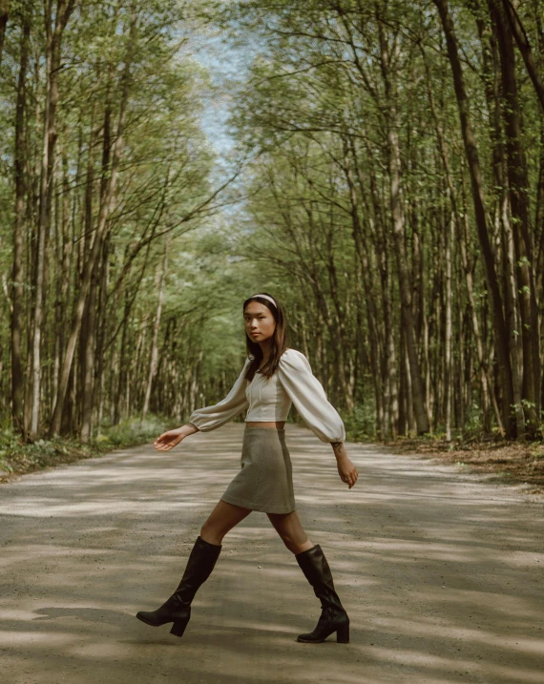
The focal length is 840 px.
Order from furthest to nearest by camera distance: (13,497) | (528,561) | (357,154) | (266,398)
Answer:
(357,154) → (13,497) → (528,561) → (266,398)

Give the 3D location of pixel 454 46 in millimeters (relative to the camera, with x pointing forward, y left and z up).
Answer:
(14547, -3151, 5101)

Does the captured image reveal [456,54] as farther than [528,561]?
Yes

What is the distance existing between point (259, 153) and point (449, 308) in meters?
6.78

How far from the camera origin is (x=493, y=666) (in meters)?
3.54

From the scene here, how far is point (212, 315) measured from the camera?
46750 mm

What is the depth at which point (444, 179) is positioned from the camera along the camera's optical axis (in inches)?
705

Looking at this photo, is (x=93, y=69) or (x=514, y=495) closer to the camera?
(x=514, y=495)

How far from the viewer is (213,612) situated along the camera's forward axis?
4.41m

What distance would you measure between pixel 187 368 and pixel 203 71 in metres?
37.7

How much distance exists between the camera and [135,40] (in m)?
17.1

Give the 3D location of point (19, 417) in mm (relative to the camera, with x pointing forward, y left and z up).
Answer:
(15648, 4682, -1398)

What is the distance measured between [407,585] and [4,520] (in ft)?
13.7

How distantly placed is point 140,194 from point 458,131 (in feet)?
30.7

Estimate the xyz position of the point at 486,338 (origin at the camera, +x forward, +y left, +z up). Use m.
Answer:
(24.19, -6.14, 0.11)

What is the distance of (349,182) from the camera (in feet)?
81.5

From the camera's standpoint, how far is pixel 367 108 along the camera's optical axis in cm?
1819

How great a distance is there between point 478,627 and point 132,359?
34118 millimetres

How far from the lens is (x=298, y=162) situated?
27312 mm

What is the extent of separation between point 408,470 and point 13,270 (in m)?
8.49

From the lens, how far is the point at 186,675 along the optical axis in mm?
3379

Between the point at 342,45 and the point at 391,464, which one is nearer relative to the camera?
the point at 391,464

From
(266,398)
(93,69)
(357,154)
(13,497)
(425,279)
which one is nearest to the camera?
(266,398)
